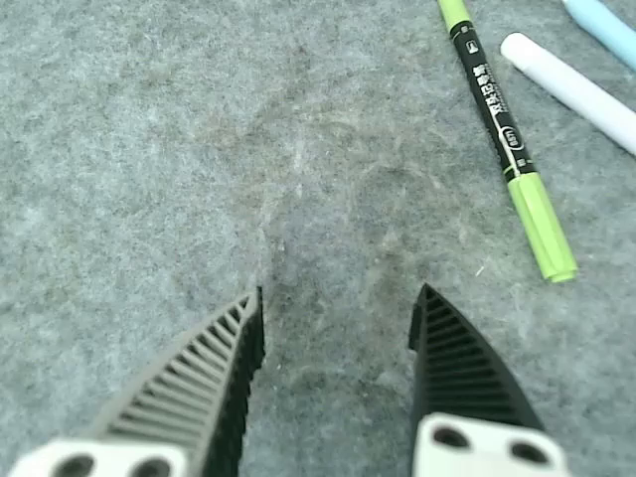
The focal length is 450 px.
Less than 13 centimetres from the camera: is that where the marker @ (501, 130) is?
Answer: No.
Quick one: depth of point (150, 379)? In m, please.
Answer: 0.090 metres.
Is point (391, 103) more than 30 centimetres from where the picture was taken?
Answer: No.
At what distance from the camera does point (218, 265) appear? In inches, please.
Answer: 6.3 inches.
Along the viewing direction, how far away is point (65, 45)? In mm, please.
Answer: 191 millimetres.
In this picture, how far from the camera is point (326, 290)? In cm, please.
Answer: 15.7 centimetres.
